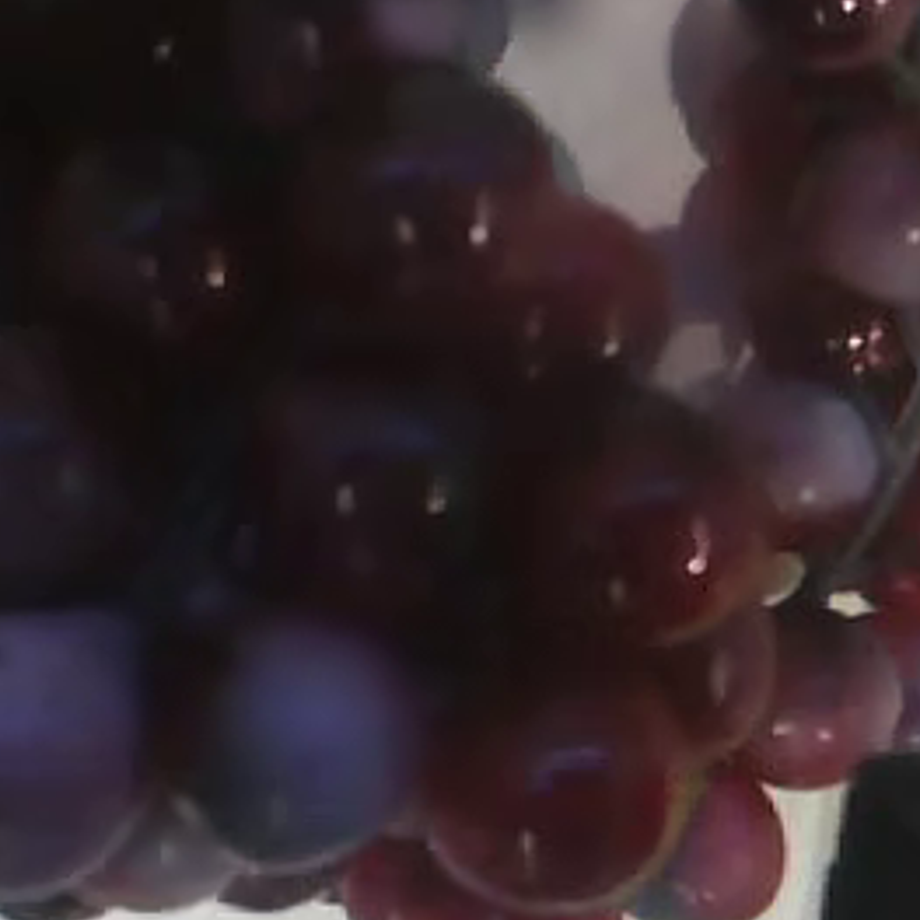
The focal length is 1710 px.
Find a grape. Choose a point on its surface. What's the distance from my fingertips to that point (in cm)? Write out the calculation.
Where the fingertips would meet: pixel (363, 878), depth ~ 12.0 cm
Grape: pixel (15, 711), depth ~ 10.9 cm
Forward = object depth - fingertip depth = 10.9 - 12.0 = -1.1 cm
Right of the fingertips ~ -2.2 cm
Down from the fingertips ~ -1.4 cm
Total distance = sqrt(forward**2 + right**2 + down**2) = sqrt((-1.1)**2 + (-2.2)**2 + (-1.4)**2) = 2.8 cm
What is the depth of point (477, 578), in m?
0.12
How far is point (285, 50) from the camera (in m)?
0.12
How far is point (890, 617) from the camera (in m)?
0.18
